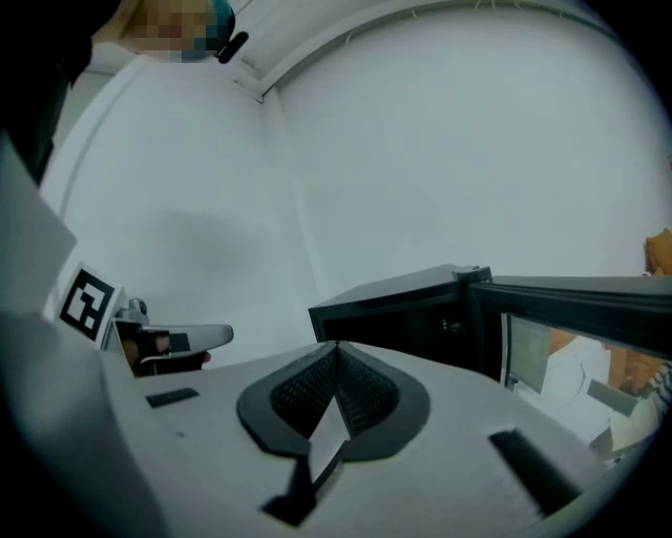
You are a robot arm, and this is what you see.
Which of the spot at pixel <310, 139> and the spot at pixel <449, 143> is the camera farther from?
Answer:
the spot at pixel <310, 139>
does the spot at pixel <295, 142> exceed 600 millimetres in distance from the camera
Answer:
yes
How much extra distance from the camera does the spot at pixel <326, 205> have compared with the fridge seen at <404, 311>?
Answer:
438 millimetres
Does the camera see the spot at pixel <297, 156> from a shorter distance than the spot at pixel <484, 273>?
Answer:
no
